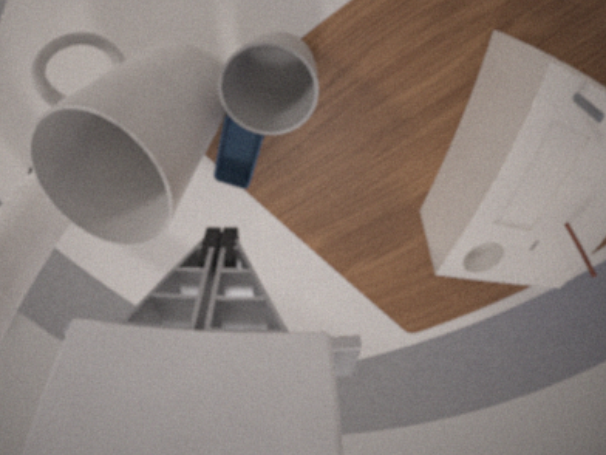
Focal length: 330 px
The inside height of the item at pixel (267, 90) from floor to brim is 52 mm.
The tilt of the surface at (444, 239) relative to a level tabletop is 90°.
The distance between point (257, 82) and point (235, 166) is 86 mm.
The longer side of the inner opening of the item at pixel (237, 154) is 64 mm.
